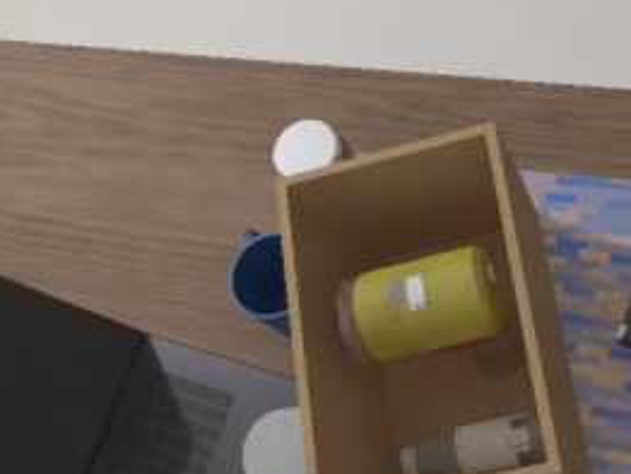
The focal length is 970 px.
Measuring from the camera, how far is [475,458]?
0.90 m

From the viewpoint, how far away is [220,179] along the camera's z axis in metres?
1.17

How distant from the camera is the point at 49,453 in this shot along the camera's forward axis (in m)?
1.06

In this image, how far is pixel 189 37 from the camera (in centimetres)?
209.3

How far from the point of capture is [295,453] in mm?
865

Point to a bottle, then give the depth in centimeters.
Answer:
(478,448), 89.8 centimeters

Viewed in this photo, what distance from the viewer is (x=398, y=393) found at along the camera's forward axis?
99.7 cm

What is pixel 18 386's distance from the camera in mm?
1032

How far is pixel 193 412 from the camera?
1.07m
